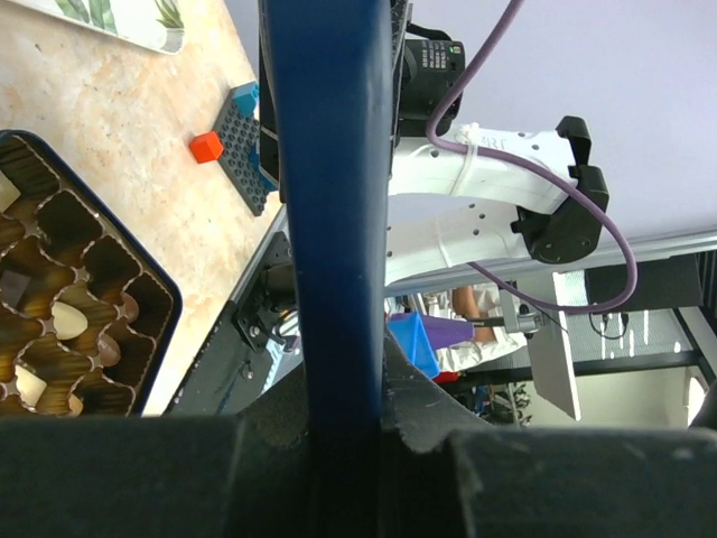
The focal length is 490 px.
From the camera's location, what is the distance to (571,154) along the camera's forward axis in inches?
18.20

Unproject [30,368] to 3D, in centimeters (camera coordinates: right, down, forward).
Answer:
(-21.7, 6.6, 31.6)

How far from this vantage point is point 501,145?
1.413 feet

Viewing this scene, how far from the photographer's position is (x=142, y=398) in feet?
1.155

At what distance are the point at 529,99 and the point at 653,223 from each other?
0.327 meters

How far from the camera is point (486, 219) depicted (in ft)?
1.708

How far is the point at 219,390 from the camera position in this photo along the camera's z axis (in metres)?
0.529

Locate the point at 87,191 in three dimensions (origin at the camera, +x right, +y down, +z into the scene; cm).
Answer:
(-18.6, -5.3, 32.9)

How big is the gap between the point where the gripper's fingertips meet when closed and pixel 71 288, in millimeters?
274

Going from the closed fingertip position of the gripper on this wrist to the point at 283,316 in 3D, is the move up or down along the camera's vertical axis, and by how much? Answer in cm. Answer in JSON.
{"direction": "down", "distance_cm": 4.6}

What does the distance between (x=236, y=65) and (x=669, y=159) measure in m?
0.692

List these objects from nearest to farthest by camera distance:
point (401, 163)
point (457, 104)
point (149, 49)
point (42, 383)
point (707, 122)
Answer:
point (42, 383), point (457, 104), point (401, 163), point (149, 49), point (707, 122)

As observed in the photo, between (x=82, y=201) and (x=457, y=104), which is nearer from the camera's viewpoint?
(x=82, y=201)

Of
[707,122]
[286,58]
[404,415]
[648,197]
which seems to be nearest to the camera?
[286,58]

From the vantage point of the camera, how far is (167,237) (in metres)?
0.492

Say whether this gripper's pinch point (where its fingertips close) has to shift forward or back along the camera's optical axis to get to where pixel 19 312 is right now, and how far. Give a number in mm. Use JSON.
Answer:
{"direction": "forward", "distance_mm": 155}

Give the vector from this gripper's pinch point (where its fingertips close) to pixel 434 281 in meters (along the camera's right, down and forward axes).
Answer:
(0.144, 0.005, 0.774)

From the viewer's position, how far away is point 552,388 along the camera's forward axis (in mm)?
1185

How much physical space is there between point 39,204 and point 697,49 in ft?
2.698

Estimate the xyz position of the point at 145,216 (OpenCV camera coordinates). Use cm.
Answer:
(-20.7, -5.0, 46.6)

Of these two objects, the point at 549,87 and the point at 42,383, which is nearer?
the point at 42,383

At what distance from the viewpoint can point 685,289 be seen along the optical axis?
104.5cm

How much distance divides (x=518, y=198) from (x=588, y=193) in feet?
0.197

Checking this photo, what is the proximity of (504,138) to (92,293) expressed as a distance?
0.366 metres

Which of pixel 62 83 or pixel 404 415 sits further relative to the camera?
pixel 62 83

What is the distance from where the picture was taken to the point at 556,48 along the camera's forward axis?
27.77 inches

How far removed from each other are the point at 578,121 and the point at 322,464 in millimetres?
472
